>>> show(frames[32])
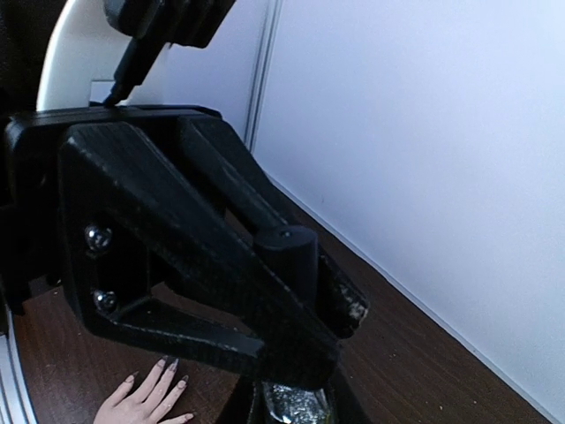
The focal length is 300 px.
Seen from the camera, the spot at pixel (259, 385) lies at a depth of 3 inches.
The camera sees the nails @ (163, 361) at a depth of 15 inches.
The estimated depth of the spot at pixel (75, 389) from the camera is 12 inches.
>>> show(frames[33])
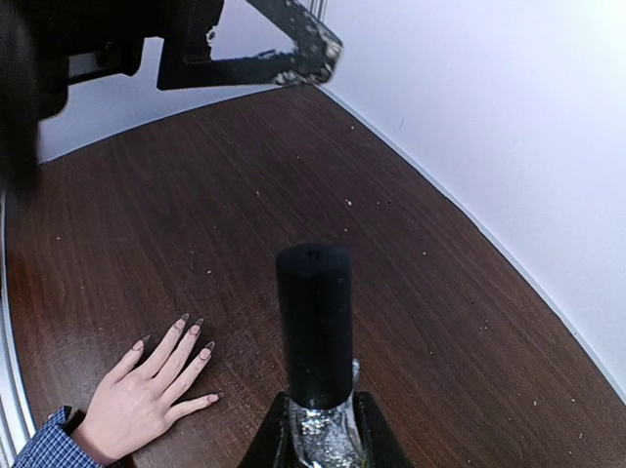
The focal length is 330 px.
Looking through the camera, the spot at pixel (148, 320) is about 14 inches away.
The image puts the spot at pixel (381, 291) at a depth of 17 inches.
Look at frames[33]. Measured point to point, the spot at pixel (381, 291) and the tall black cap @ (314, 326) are 15 inches apart.
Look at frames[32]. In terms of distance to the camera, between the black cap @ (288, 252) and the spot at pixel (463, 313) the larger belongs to the spot at pixel (463, 313).
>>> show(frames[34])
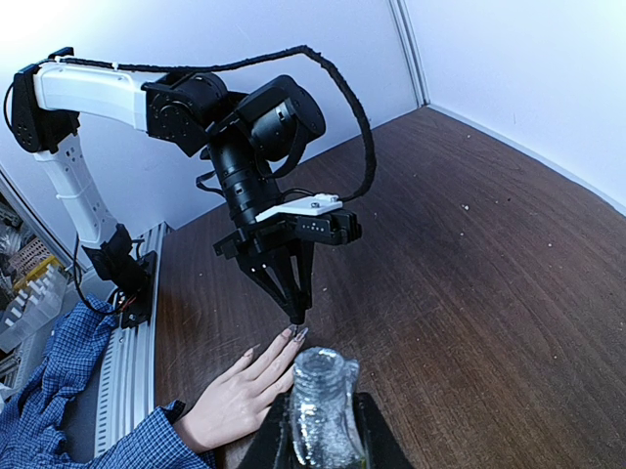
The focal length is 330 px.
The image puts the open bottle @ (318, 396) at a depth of 3 inches.
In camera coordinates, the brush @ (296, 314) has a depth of 13 inches.
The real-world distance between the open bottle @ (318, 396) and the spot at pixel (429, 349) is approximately 12 inches.
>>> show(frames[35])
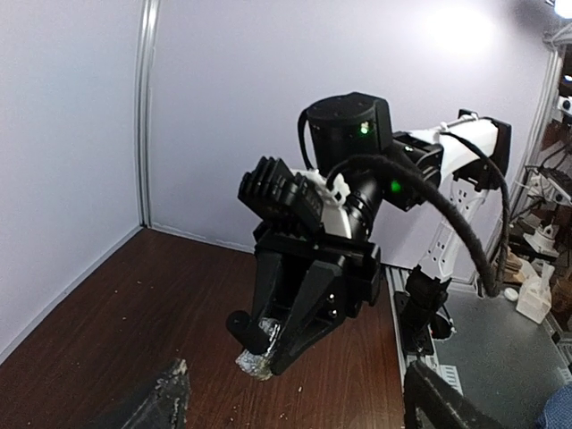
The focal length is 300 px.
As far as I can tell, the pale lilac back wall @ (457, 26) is 20 inches from the camera.
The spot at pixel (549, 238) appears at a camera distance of 40 inches.
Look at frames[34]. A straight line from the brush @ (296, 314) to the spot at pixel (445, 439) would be 8 inches long.
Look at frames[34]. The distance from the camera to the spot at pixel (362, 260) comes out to 18 inches.
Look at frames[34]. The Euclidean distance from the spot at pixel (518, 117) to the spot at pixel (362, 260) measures 16 inches.
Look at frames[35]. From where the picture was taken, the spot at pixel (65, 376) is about 14 inches away.
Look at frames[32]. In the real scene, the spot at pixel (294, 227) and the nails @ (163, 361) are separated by 16 inches, point to point.
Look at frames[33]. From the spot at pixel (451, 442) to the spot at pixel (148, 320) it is 15 inches.
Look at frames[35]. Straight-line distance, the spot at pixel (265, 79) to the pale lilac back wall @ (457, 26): 19 inches.
